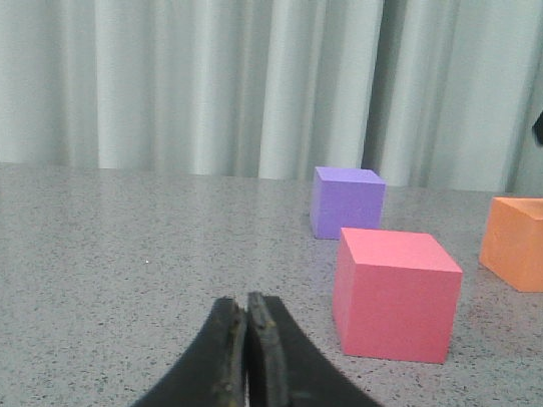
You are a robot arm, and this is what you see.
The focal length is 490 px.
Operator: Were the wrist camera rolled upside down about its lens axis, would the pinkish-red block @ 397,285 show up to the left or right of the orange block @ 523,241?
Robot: right
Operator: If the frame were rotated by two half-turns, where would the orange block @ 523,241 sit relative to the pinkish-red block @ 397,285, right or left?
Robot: right
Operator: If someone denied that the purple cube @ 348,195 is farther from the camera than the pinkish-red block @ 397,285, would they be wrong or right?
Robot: wrong
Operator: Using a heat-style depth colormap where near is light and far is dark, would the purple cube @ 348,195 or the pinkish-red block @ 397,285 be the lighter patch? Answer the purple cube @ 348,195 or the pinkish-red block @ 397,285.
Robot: the pinkish-red block
